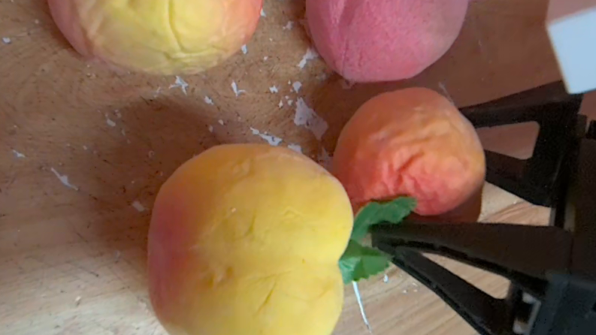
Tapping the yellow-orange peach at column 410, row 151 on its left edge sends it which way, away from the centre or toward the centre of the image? Away from the centre
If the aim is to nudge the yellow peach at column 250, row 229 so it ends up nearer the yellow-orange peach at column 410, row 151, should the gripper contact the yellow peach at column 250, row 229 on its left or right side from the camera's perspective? Left
